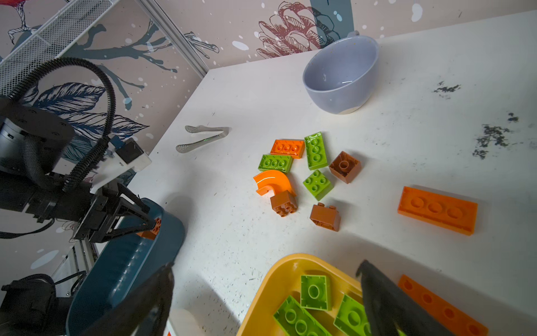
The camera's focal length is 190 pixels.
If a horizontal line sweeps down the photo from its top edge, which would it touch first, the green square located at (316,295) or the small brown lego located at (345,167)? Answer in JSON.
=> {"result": "the small brown lego"}
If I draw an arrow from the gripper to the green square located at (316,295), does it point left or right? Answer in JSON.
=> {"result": "right"}
